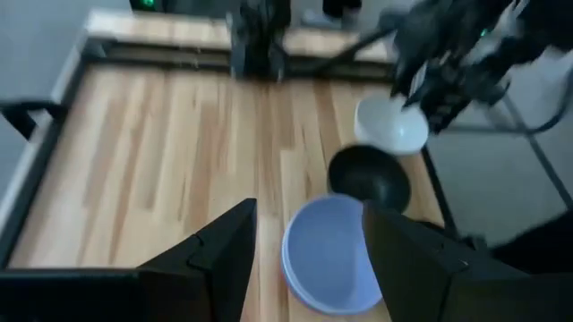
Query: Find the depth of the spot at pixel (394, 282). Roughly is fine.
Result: 8 cm.
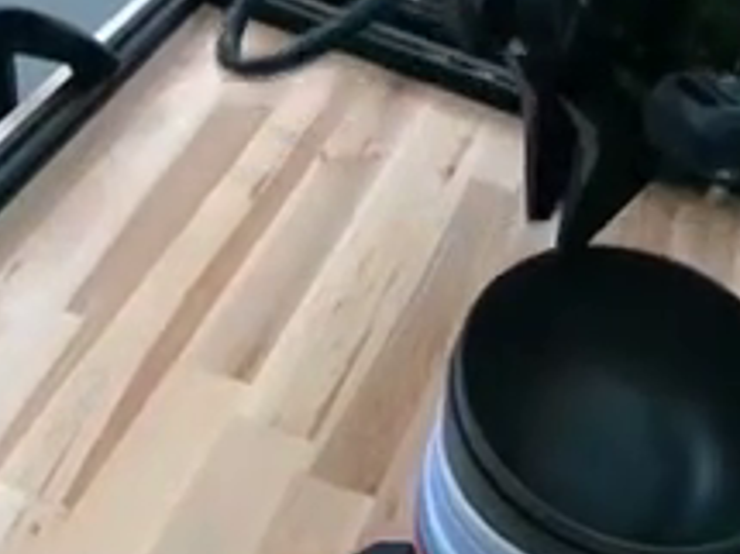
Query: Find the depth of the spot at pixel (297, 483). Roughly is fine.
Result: 60 cm.
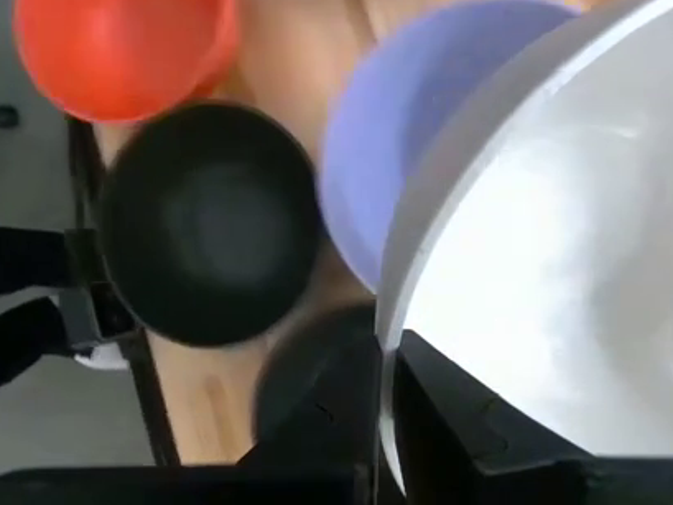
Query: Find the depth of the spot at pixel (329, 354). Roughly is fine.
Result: 31 cm.
